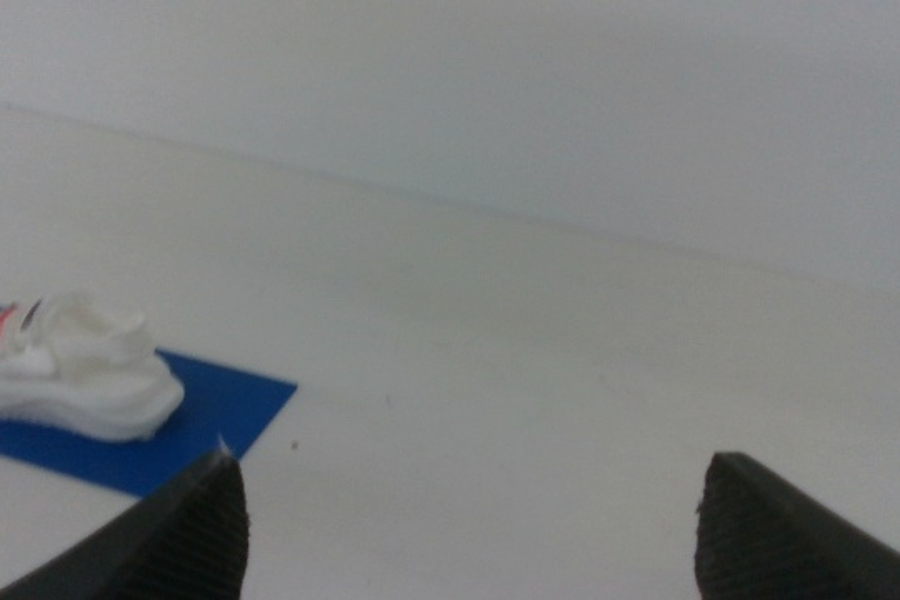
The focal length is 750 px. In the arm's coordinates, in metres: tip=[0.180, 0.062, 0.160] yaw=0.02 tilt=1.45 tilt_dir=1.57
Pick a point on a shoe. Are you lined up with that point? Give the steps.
Shoe: pixel (54, 364)
Spot straight below the gripper: below the image
Error right in the image ≈ -0.164 m
Error up in the image ≈ 0.198 m
Image right, in the arm's axes = (cos(yaw), sin(yaw)) = (cos(0.02), sin(0.02)) = (1.000, 0.020)
Image up, in the arm's axes = (-sin(yaw), cos(yaw)) = (-0.020, 1.000)
Move = error right × image right + error up × image up = -0.164 × (1.000, 0.020) + 0.198 × (-0.020, 1.000) = (-0.168, 0.195) m
Target = tip + move = (0.180, 0.062) + (-0.168, 0.195) = (0.012, 0.257) m
Length of the move = √((-0.168)² + 0.195²) = 0.257 m
Lined up (within 0.02 m)? 0.257 ≥ 0.02, so no
